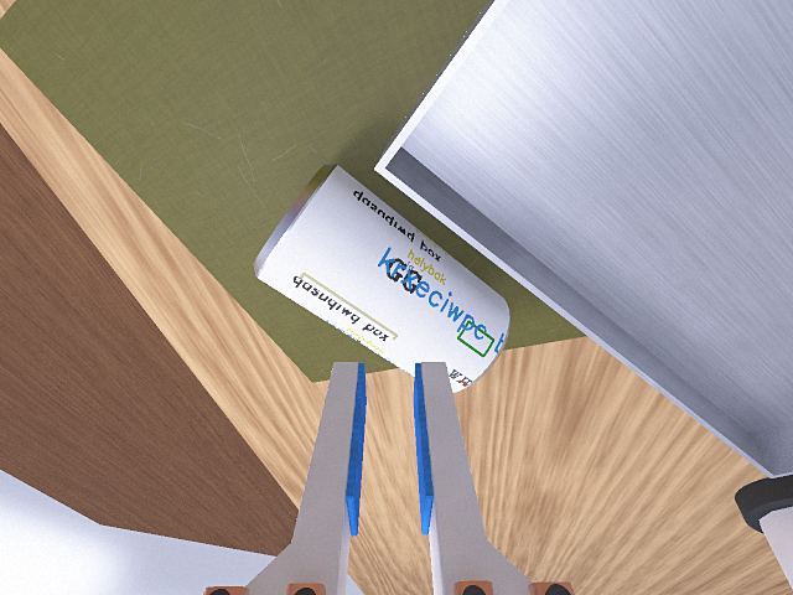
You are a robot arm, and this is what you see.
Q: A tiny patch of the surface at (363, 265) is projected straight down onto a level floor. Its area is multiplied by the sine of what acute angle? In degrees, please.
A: 50 degrees
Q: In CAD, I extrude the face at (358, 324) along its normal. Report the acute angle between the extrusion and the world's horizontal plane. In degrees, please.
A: 85 degrees
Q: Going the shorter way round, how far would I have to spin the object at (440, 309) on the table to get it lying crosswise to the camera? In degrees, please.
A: 38 degrees
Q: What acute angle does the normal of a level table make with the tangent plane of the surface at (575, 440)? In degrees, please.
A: 90 degrees
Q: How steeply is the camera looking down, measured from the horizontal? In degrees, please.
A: 48 degrees
